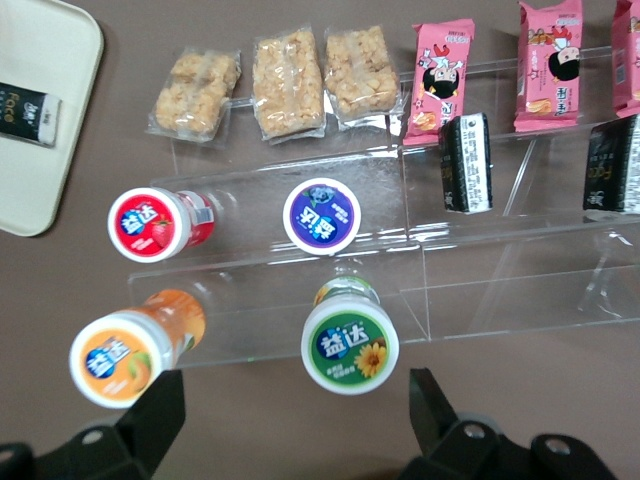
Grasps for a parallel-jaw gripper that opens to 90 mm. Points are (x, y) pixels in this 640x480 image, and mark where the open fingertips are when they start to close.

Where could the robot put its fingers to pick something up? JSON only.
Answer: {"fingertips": [[288, 334], [407, 327]]}

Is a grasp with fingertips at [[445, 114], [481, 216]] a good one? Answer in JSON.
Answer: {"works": true}

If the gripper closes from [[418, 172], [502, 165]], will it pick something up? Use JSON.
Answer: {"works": true}

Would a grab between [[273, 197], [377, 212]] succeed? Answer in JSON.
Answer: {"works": true}

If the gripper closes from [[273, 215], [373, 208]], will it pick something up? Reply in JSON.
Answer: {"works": true}

